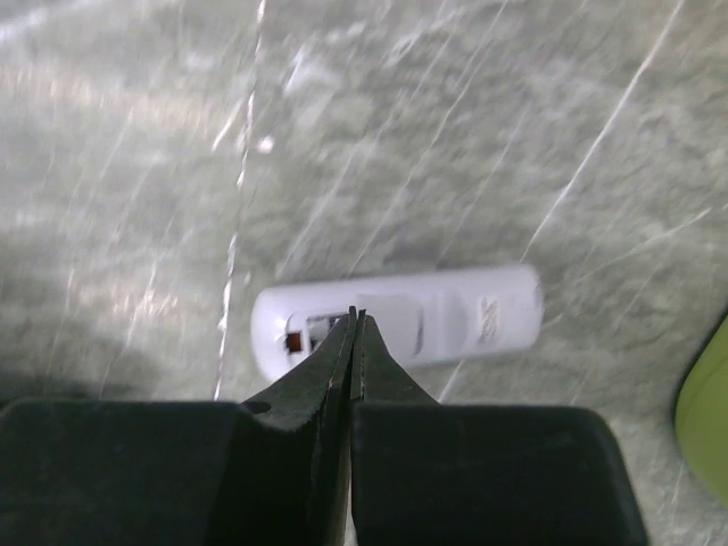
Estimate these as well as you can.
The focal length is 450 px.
Query: Which is nearer to us in this shot, the white remote control at (454,324) or the spot at (465,381)?
Result: The white remote control at (454,324)
Query: Need the closer of the spot at (230,42) and the spot at (593,263) to the camera.
Result: The spot at (230,42)
Query: Give me the direct distance from the spot at (234,131) to the white remote control at (454,324).
Result: 131 mm
Query: What is the depth value of the spot at (234,131)?
Result: 196 mm
